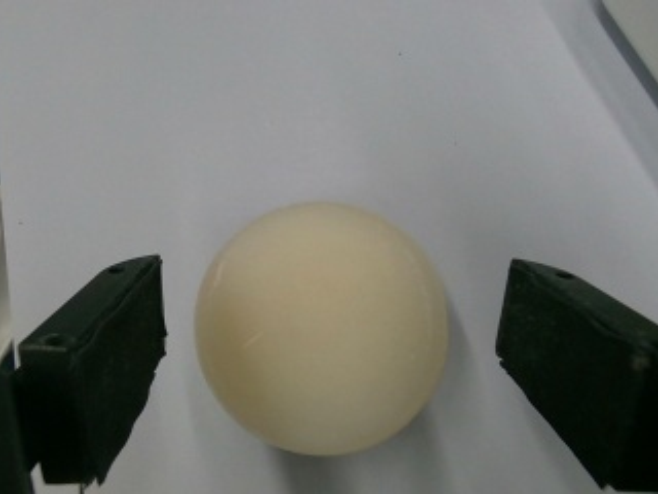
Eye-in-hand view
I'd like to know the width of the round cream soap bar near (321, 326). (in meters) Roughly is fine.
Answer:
Roughly 0.06 meters.
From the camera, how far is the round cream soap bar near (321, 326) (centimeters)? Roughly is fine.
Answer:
Looks like 11 centimeters.
